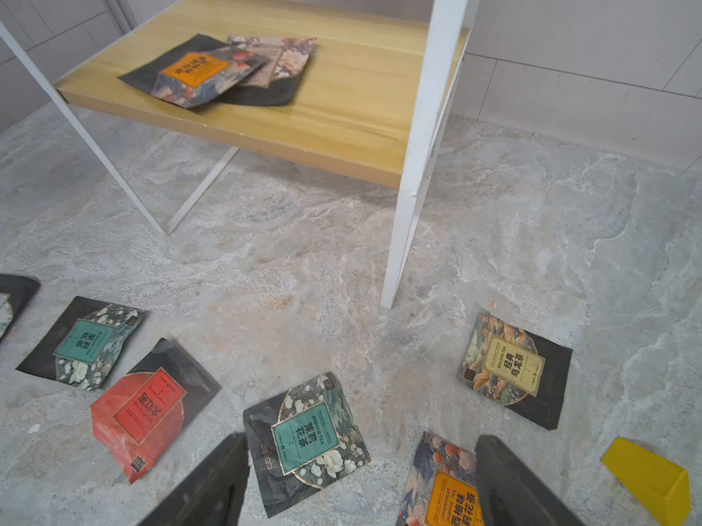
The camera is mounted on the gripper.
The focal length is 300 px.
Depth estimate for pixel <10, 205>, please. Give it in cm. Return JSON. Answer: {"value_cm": 42}
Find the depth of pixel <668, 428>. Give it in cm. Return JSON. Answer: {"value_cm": 24}
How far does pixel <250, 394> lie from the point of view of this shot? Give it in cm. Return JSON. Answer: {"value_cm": 27}
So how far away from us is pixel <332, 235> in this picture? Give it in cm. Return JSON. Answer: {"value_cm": 37}
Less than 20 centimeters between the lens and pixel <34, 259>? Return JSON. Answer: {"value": false}
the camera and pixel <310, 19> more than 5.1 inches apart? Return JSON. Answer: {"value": true}
